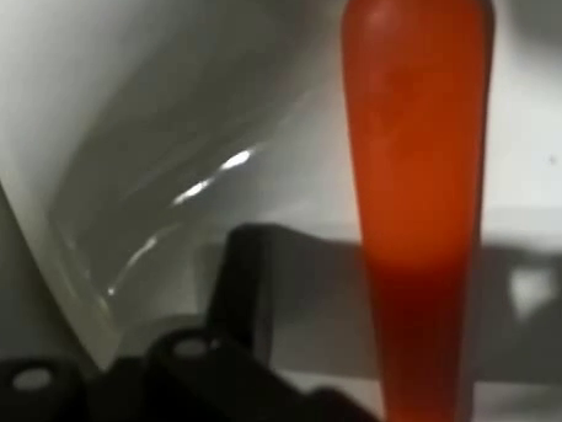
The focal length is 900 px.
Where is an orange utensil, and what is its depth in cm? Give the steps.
Pixel: (415, 153)
Edges: (357, 209), (481, 215)
Apparent size = √((481 − 357)² + (215 − 209)²) = 124 px
Actual size ≈ 2.2 cm
Distance from the camera = focal length × actual size ÷ apparent size = 900 × 2.2 ÷ 124 = 16.0 cm
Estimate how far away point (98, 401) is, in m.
0.112
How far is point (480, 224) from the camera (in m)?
0.163
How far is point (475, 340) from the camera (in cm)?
17.0
